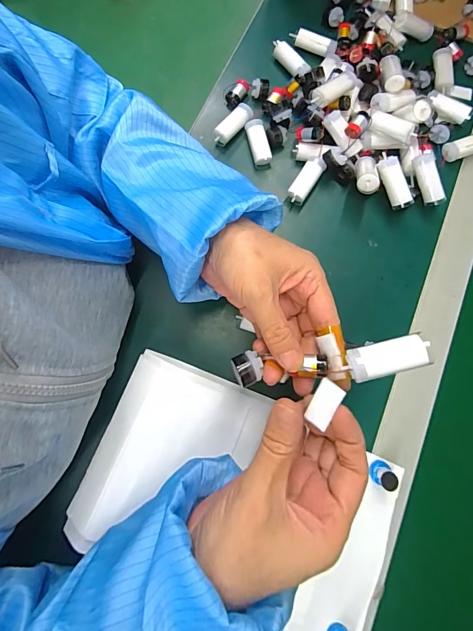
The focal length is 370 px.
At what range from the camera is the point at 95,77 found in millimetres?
291

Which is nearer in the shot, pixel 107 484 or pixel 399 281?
pixel 107 484

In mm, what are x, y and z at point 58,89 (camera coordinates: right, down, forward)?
(-131, -168, 246)

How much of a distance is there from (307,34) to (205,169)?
0.255 m

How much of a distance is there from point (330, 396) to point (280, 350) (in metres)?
0.042

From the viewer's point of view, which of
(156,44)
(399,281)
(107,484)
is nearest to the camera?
(107,484)

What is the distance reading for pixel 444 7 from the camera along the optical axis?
15.59 inches

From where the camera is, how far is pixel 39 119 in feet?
0.798

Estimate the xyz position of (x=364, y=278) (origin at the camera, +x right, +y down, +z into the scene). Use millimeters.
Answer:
(134, -44, 388)

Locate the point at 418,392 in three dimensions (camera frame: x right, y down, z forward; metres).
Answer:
(0.176, 0.065, 0.382)

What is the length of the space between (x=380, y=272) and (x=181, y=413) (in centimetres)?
23.7

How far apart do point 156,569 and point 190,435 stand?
0.432ft

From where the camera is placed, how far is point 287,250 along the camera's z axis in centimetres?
26.5

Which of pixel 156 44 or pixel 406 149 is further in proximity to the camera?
pixel 156 44

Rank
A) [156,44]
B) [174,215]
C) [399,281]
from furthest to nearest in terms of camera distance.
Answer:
[156,44], [399,281], [174,215]

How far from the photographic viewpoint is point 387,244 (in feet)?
1.268

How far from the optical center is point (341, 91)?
0.337 meters

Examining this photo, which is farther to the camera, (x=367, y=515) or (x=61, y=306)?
(x=367, y=515)

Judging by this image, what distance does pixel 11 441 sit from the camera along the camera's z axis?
250 mm

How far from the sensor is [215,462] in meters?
0.292

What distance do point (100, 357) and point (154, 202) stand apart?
0.122 metres

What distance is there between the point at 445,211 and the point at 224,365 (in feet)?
0.918

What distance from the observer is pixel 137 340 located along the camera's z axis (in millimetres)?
387
